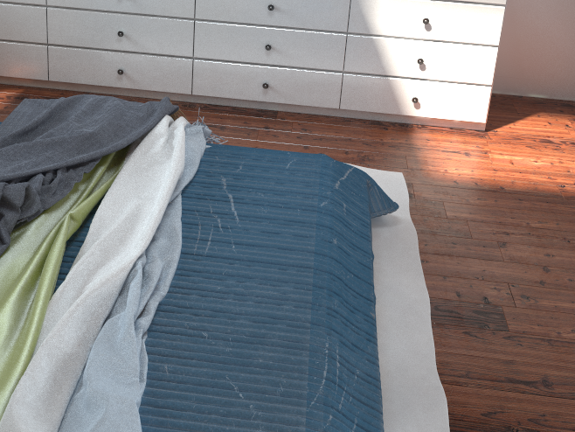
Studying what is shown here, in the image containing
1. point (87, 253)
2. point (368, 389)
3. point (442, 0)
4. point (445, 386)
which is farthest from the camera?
point (442, 0)

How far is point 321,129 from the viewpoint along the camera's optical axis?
3.86 metres

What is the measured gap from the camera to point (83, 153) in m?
2.56

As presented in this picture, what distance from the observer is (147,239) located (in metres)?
2.23

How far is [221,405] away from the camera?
186 cm

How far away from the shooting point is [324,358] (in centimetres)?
202

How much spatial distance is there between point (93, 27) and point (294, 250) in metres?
2.04

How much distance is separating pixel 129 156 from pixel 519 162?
1.95m

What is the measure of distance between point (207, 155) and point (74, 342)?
1120 mm

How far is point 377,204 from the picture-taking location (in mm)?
3059

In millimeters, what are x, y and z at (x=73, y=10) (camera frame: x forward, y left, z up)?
(3774, 1102, 1038)

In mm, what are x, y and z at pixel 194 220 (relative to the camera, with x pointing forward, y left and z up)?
(2490, 297, -13)

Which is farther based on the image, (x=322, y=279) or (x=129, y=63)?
(x=129, y=63)

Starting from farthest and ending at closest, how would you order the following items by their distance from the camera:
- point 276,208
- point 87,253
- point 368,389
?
point 276,208 → point 87,253 → point 368,389

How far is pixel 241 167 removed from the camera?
2.82 m

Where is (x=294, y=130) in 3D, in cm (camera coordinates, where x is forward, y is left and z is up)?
(383, -4, 42)

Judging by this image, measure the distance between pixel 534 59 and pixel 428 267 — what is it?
6.56ft

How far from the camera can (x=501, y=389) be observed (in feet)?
7.96

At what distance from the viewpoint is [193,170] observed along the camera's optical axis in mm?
2713

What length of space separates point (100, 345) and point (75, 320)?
3.9 inches

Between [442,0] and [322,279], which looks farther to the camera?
[442,0]

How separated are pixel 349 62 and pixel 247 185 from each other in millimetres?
1374

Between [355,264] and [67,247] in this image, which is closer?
[67,247]
